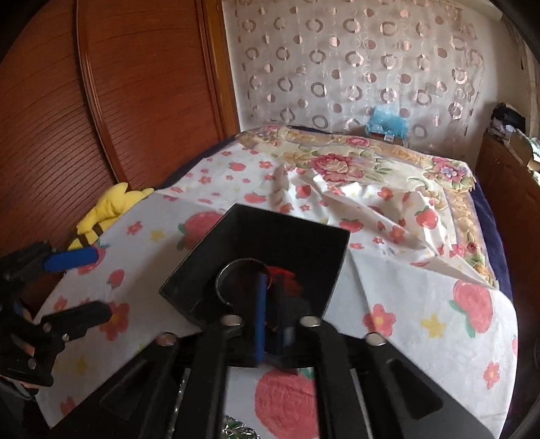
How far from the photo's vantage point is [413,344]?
0.139 m

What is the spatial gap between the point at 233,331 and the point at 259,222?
0.515 ft

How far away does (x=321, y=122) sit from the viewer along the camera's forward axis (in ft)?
5.926

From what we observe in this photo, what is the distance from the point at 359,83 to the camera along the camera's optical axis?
4.625ft

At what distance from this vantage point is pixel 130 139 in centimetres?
70.7

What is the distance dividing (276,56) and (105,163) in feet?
5.623

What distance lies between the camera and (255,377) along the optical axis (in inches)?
5.64

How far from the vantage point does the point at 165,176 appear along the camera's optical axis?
940mm

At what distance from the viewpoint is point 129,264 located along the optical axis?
0.834 feet

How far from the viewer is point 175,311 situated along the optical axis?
0.197 meters

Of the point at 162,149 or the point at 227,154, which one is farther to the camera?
the point at 227,154

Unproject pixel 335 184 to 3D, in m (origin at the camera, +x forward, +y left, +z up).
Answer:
(0.808, -0.259, 0.140)

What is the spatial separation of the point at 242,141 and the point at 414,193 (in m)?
0.908

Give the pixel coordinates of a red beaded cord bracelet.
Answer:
(280, 271)

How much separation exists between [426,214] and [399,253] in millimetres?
161

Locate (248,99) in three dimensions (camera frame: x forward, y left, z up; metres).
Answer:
(1.951, 0.221, 1.253)

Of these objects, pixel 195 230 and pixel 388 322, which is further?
pixel 195 230

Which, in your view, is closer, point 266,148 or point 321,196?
point 321,196
